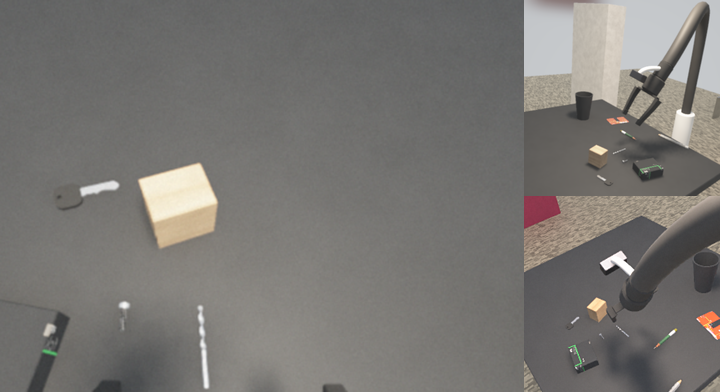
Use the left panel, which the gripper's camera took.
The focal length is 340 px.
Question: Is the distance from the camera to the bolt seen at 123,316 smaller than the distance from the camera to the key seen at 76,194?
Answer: yes

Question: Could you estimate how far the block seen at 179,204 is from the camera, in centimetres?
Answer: 22.7 cm

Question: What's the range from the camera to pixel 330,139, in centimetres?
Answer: 34.9 cm

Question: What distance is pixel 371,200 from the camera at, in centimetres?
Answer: 31.9 cm

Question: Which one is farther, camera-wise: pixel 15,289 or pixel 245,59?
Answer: pixel 245,59

